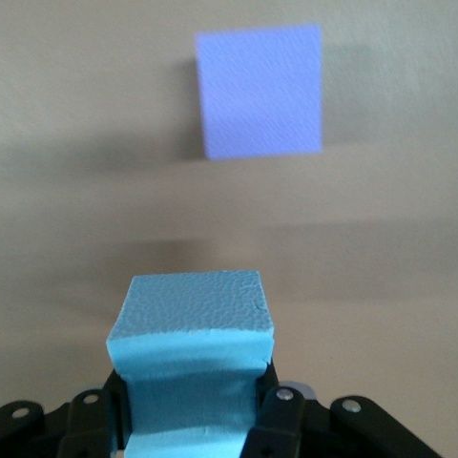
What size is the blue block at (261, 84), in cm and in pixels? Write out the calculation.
Physical size ≈ 5.6 cm
Endpoints: (258, 30), (267, 154)
Apparent size = sqrt((267 - 258)^2 + (154 - 30)^2) = 124 px
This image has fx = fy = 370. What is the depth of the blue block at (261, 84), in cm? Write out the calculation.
Depth = focal length * physical size / apparent size = 370 * 5.6 / 124 = 16.7 cm
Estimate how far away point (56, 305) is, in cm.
28.6
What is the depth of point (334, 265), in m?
0.266
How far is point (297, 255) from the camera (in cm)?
26.5
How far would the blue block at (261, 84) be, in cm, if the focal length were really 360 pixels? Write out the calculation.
Depth = focal length * physical size / apparent size = 360 * 5.6 / 124 = 16.3 cm
